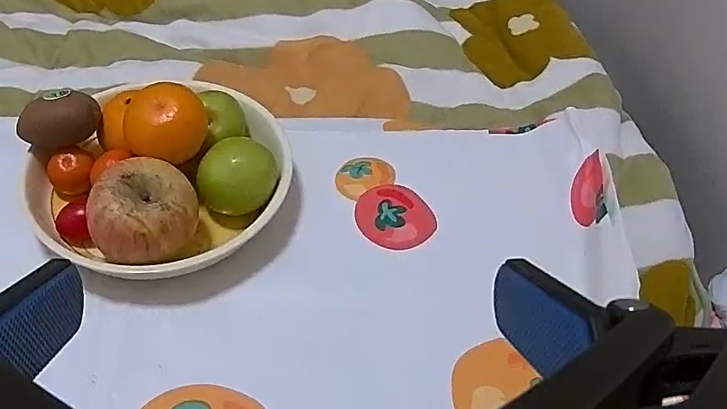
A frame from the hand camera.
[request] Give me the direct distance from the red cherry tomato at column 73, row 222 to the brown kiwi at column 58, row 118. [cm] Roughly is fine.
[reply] About 8 cm, straight-line.
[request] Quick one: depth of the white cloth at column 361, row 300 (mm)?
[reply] The depth is 410 mm.
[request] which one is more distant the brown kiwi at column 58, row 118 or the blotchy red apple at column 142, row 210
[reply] I think the brown kiwi.
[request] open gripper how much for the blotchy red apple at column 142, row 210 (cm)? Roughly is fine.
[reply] The blotchy red apple at column 142, row 210: about 7 cm.
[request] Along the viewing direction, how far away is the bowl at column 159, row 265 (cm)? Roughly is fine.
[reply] Maybe 39 cm.
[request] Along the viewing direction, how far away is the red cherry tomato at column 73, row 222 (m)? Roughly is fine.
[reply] Estimated at 0.43 m.
